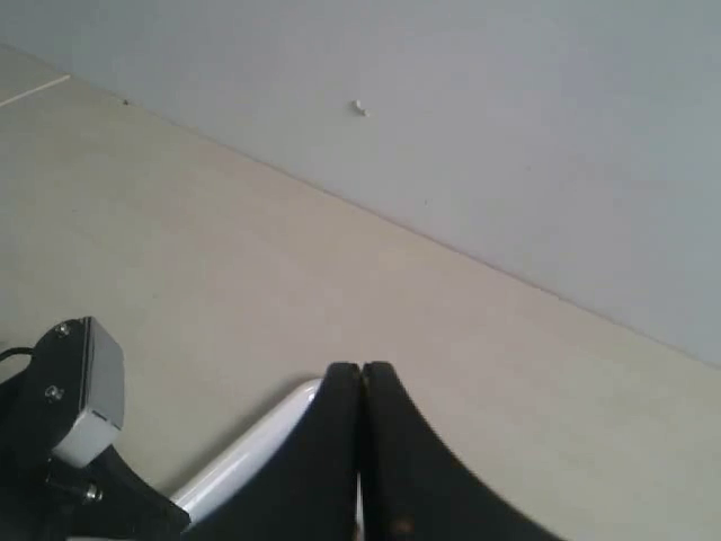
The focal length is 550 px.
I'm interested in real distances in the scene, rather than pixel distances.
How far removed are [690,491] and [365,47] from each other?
44.8cm

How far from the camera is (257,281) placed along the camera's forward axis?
1.799 ft

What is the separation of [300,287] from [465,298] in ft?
0.53

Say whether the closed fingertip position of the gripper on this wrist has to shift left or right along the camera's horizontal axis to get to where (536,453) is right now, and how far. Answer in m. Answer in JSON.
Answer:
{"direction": "right", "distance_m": 0.137}

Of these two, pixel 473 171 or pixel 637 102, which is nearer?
pixel 637 102

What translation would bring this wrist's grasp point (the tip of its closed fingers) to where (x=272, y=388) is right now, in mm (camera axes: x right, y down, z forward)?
(-71, 84, 340)

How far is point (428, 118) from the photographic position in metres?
0.52

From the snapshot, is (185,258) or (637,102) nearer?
(637,102)

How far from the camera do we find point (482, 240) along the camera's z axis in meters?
0.56

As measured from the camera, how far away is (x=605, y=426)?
448 millimetres

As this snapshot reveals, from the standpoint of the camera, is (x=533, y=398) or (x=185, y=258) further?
(x=185, y=258)

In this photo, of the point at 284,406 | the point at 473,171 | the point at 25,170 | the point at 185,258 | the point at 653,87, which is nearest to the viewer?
the point at 653,87

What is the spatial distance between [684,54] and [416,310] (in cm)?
29.4

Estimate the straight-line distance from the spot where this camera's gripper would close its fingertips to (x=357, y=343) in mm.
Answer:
382

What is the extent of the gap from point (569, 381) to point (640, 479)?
0.294 ft

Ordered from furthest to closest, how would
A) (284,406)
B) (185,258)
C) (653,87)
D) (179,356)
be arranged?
(185,258) → (179,356) → (284,406) → (653,87)

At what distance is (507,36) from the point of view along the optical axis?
432mm

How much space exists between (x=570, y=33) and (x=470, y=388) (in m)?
0.29

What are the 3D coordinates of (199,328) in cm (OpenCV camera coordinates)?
(-14.3, 7.2, 50.3)

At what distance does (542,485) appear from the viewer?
411 mm

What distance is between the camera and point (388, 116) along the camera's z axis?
0.55 m

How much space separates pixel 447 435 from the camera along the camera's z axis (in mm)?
437

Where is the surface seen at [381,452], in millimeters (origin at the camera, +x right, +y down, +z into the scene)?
(3, 30, 82)

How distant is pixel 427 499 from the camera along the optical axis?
69 mm

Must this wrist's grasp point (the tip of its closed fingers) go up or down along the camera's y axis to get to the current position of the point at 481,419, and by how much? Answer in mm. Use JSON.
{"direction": "down", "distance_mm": 106}

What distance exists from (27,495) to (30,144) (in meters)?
0.59

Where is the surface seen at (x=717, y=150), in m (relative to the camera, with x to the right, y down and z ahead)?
(0.249, -0.068, 0.390)
